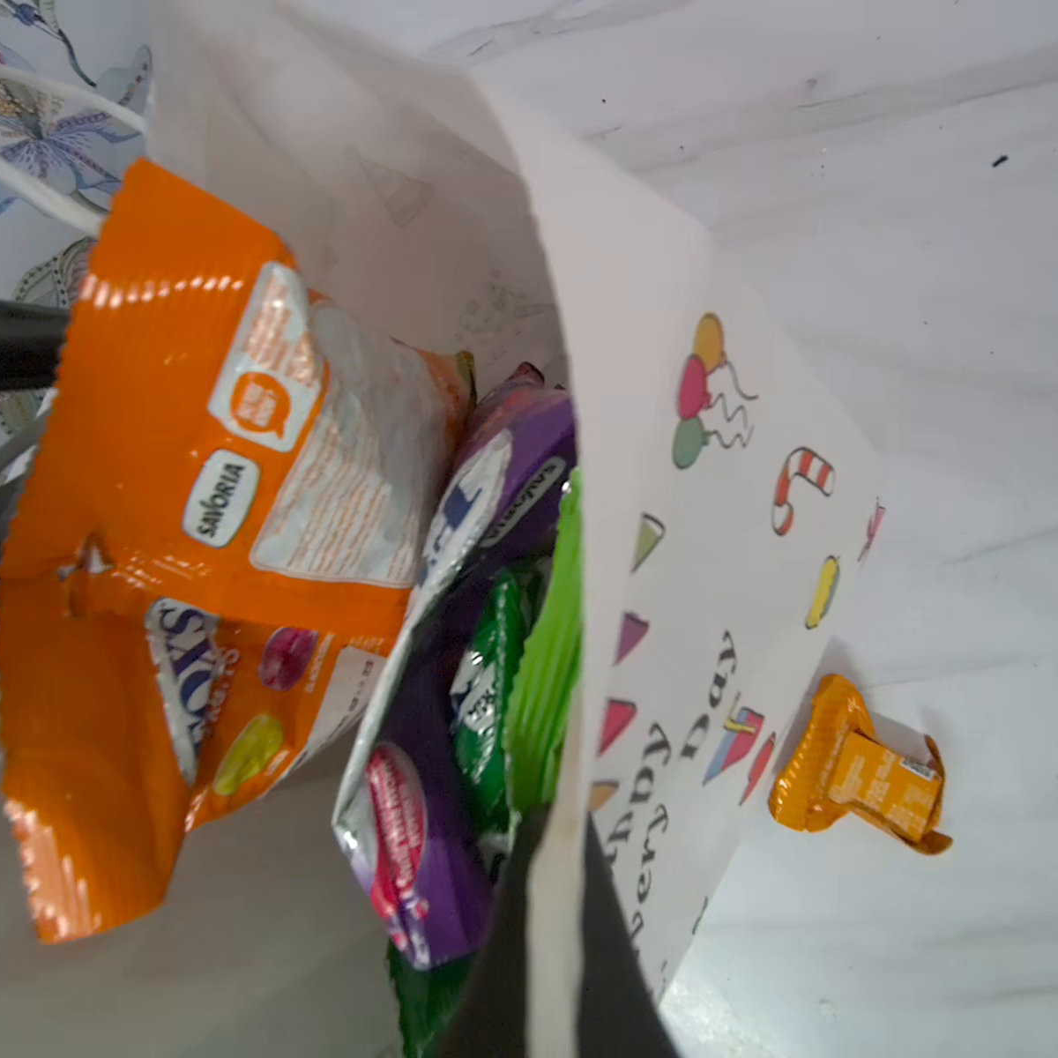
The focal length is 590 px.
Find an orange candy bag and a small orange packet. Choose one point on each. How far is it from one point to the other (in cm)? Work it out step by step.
Orange candy bag: pixel (211, 556), depth ≈ 10.3 cm
Small orange packet: pixel (845, 773), depth ≈ 27.6 cm
Offset across the image ≈ 22.6 cm
Depth offset = 27.6 − 10.3 = 17.3 cm
Total distance = √(offset across the image² + depth offset²) = √(22.6² + 17.3²) = 28.5 cm
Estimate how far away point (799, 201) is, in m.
0.354
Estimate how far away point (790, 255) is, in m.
0.349
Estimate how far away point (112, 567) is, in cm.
10.3
